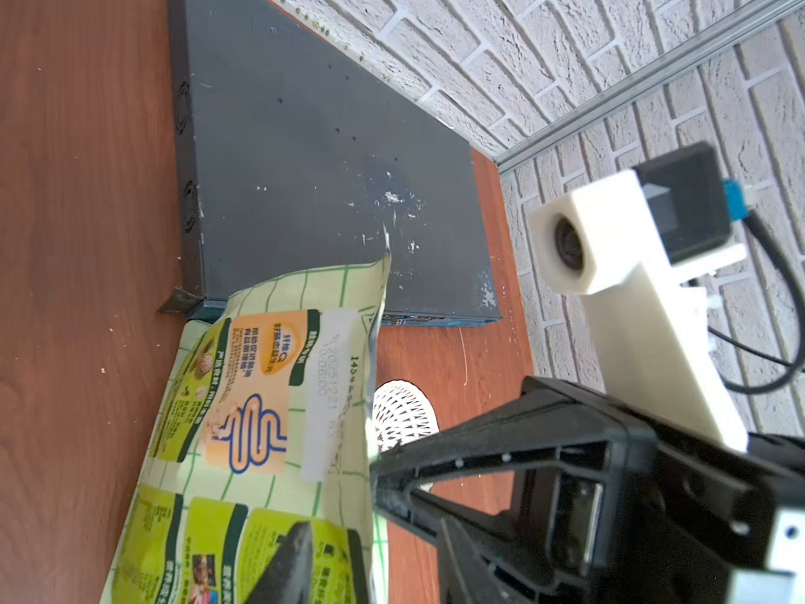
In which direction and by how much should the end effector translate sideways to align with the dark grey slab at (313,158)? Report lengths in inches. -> From here, 2.4 in left.
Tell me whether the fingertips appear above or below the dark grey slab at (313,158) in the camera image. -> In the camera image, the fingertips are below the dark grey slab at (313,158).
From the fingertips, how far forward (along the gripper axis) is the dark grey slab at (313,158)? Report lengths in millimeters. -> Around 313 mm to go.
